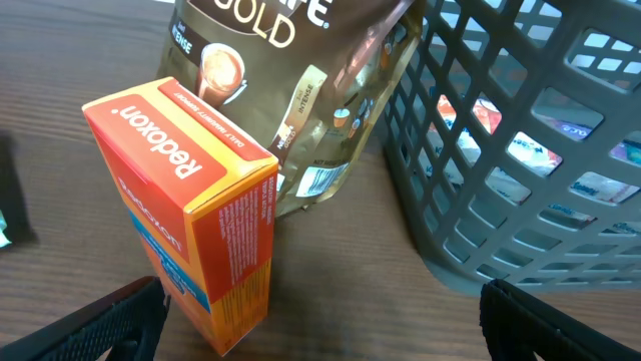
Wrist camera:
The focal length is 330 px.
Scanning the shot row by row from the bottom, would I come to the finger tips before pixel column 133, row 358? no
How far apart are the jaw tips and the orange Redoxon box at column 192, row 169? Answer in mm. 57
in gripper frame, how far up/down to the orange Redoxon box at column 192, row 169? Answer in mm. up by 29
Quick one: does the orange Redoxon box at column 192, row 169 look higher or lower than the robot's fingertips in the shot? higher
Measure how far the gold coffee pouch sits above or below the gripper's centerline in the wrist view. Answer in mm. up by 46
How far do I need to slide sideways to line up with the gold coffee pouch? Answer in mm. left by 20
